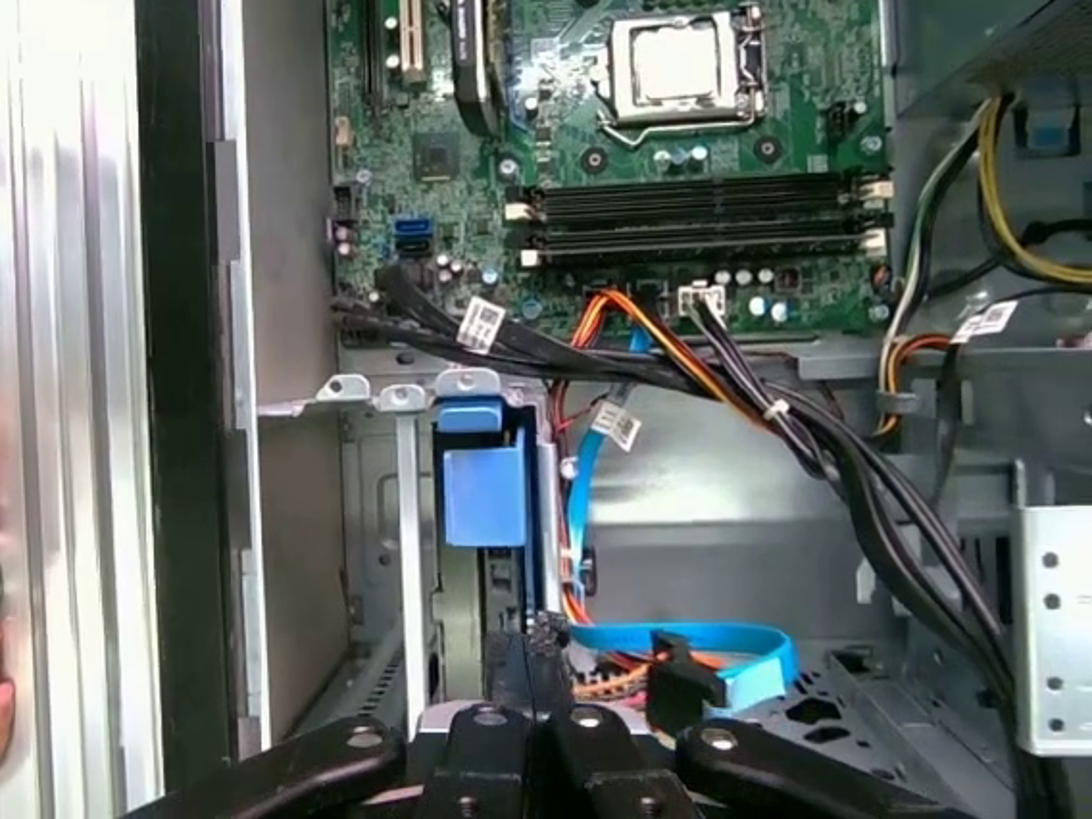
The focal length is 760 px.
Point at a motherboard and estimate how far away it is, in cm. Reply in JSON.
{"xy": [595, 93], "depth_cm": 34.0}
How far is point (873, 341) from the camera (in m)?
0.333
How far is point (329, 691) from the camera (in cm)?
30.5
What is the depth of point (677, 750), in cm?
11.0
